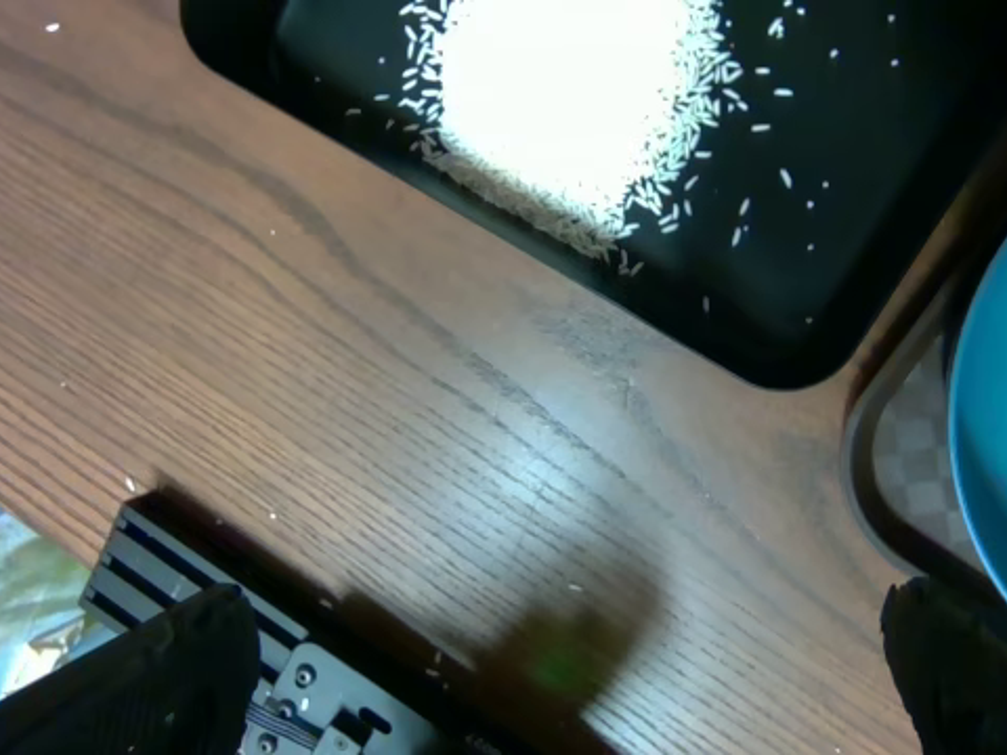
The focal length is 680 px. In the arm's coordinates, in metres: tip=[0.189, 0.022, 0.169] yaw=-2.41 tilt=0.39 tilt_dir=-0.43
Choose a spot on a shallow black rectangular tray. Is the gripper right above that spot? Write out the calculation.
Shallow black rectangular tray: pixel (854, 275)
Where the gripper would land: (637, 421)
Error right in the picture ≈ 0.078 m
Error up in the picture ≈ 0.057 m
Picture right, in the arm's axes = (cos(yaw), sin(yaw)) = (cos(-2.41), sin(-2.41)) = (-0.744, -0.668)
Picture up, in the arm's axes = (-sin(yaw), cos(yaw)) = (0.668, -0.744)
Move = error right · picture right + error up · picture up = 0.078 · (-0.744, -0.668) + 0.057 · (0.668, -0.744) = (-0.020, -0.095) m
Target = tip + move = (0.189, 0.022) + (-0.020, -0.095) = (0.169, -0.073) m
Length of the move = √((-0.020)² + (-0.095)²) = 0.097 m
Lined up (within 0.02 m)? 0.097 ≥ 0.02, so no
